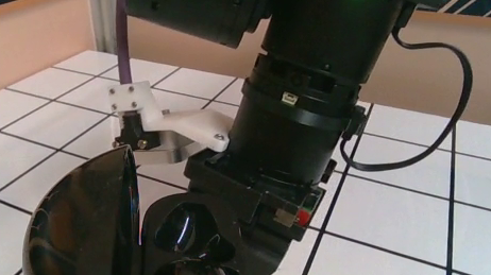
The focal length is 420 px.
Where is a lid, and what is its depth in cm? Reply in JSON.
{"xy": [80, 251], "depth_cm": 6.6}
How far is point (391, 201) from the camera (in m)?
0.400
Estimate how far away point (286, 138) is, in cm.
20.7
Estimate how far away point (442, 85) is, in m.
0.578
